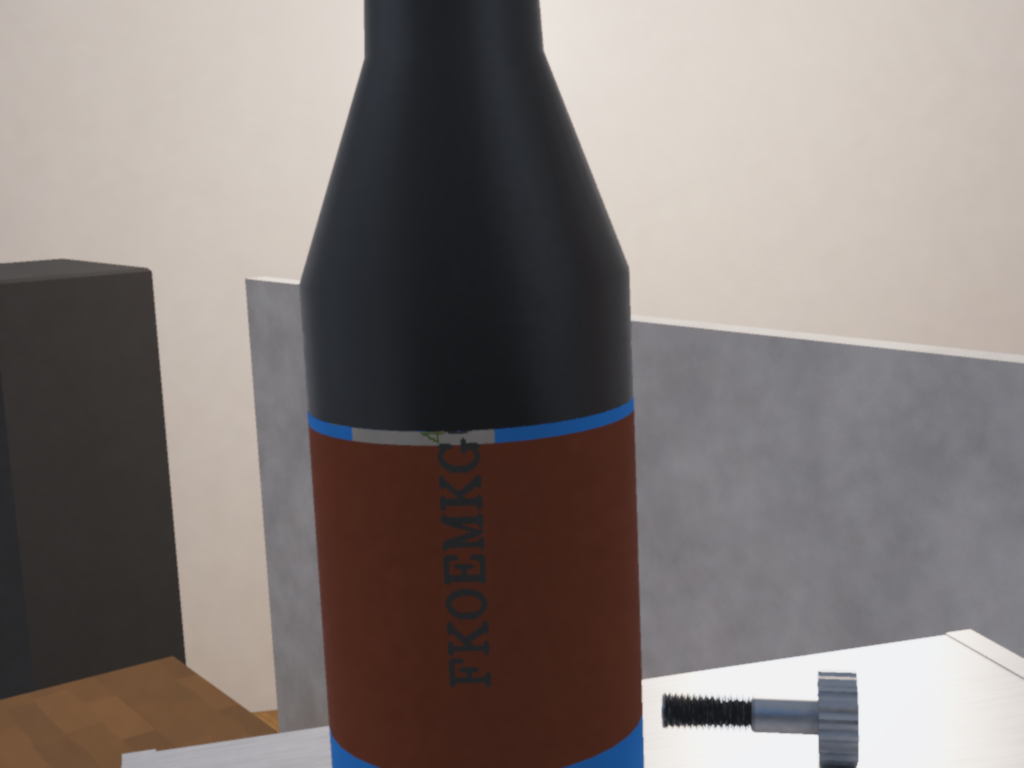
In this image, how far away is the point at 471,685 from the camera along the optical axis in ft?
0.747

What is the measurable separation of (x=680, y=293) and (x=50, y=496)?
1989mm

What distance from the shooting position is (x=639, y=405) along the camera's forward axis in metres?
0.857

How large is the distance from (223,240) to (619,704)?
2.887m

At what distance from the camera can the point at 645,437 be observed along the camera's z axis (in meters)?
0.856

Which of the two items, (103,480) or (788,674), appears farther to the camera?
(103,480)

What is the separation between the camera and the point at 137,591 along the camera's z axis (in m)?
1.559

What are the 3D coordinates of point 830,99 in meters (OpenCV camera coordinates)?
(0.758, -0.677, 3.212)

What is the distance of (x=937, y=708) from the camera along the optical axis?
382 millimetres

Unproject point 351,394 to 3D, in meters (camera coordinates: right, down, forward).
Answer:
(-0.027, 0.002, 0.227)

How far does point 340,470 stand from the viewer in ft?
0.760

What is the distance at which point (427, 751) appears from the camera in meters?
0.231

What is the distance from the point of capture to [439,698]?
0.229 meters

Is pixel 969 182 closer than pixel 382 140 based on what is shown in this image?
No

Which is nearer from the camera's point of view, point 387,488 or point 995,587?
point 387,488

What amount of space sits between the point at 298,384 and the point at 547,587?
104.9 centimetres

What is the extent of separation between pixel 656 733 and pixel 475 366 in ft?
0.624

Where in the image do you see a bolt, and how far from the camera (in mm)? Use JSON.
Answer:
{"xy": [782, 715], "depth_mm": 349}
